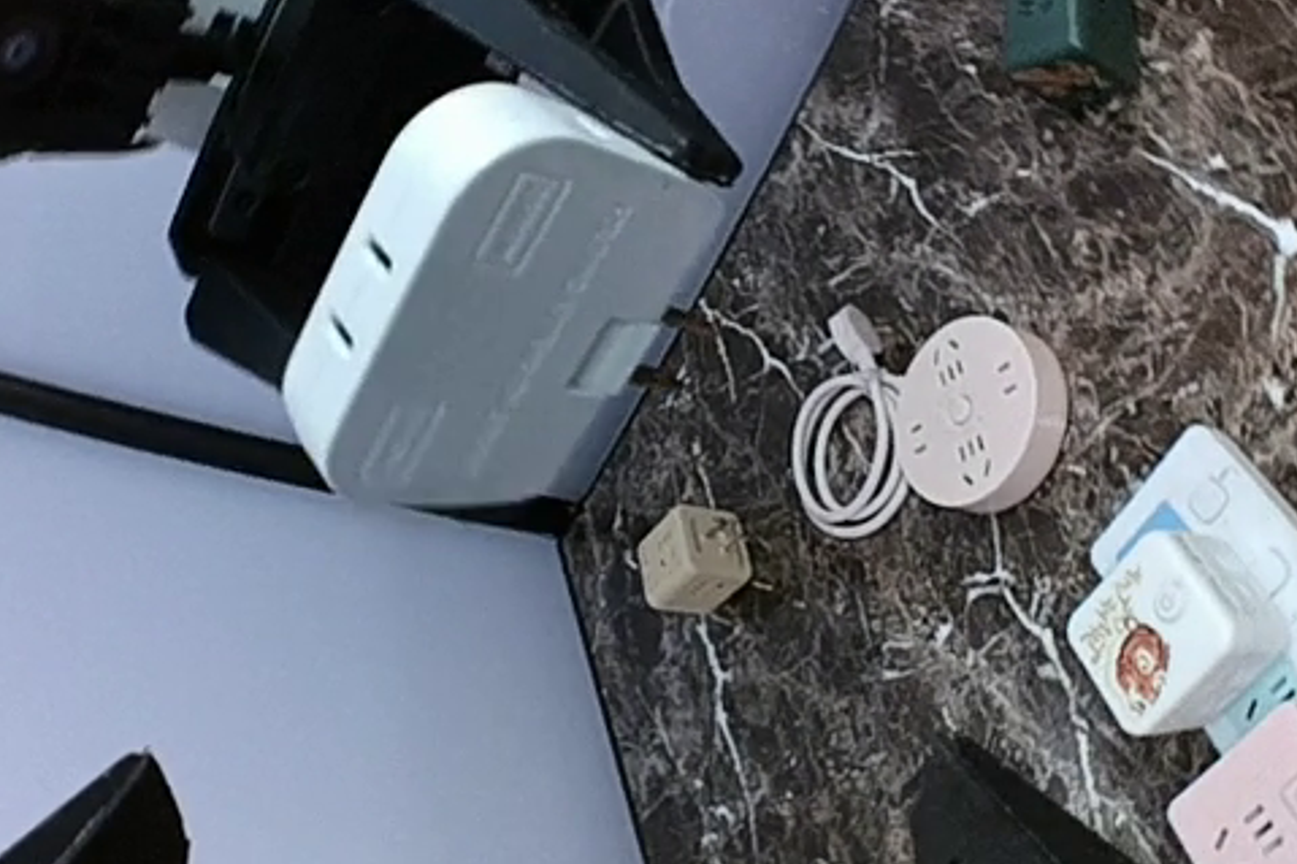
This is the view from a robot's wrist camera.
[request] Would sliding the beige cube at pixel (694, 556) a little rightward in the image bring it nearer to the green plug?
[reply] Yes.
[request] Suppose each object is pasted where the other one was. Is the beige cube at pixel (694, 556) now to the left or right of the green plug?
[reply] Right.
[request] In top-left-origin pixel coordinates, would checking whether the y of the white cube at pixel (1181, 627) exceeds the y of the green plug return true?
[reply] Yes.
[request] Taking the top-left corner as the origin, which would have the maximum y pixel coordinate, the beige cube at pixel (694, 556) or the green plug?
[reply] The beige cube.
